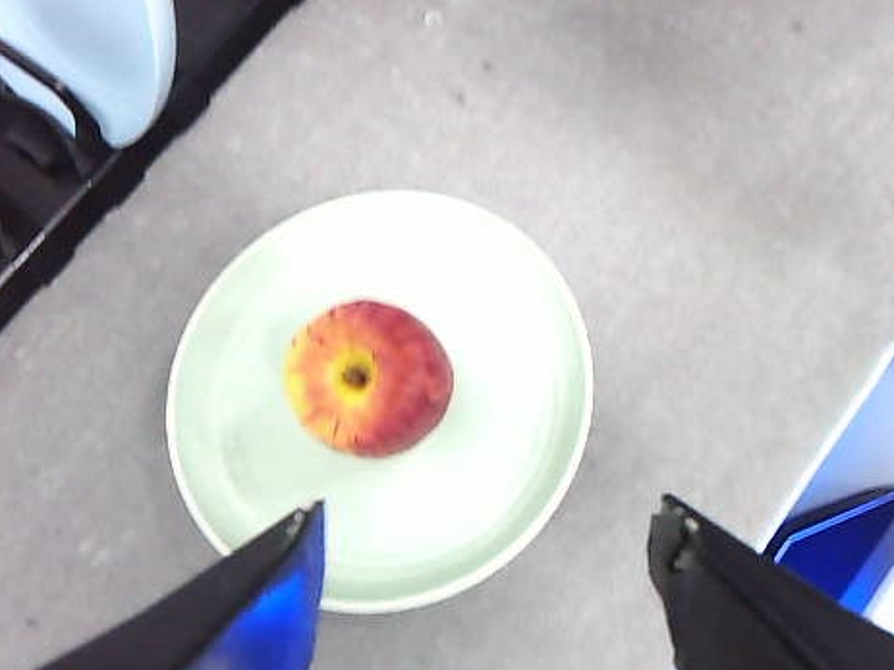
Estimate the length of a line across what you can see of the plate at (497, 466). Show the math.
Actual span ≈ 20.2 cm
Edge pixels: (203, 298), (563, 497)
Span in the image = sqrt((563 - 203)^2 + (497 - 298)^2) = 411 px
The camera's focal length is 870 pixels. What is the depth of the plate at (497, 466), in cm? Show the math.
Depth = focal length * actual span / span in the image = 870 * 20.2 / 411 = 42.8 cm
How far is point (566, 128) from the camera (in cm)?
47.1
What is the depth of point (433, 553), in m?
0.40
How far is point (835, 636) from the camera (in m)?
0.09
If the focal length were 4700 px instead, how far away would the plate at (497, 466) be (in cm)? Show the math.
Depth = focal length * actual span / span in the image = 4700 * 20.2 / 411 = 231.0 cm
